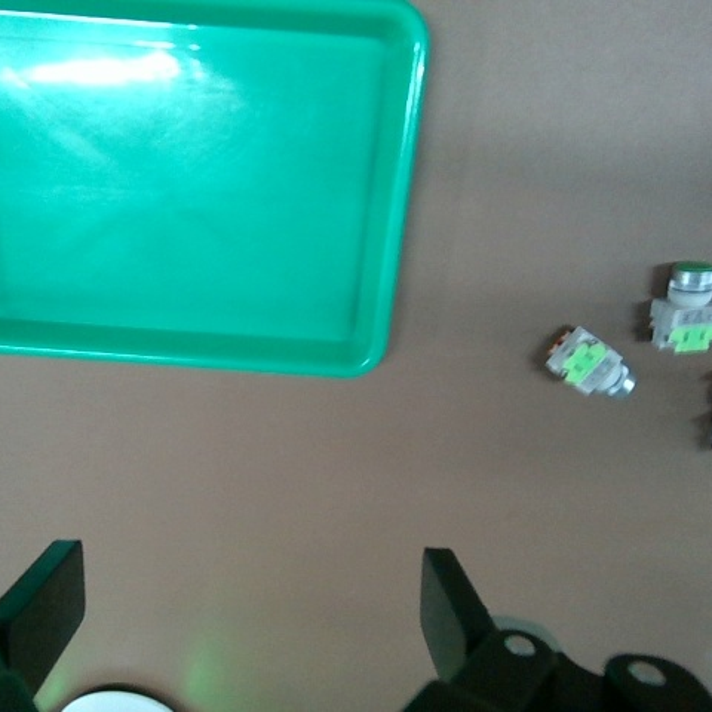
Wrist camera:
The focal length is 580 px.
What up/down adjustment of the end effector, in its own frame, centers it on the green tray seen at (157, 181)? In centimetres, please. Roughly is fine.
=> 17cm up
Must the end effector translate rightward to align with the green tray? Answer yes or no.
=> No
Advance the TCP 10cm along its approach direction: would it remain short of the green tray? Answer yes or no.
=> Yes
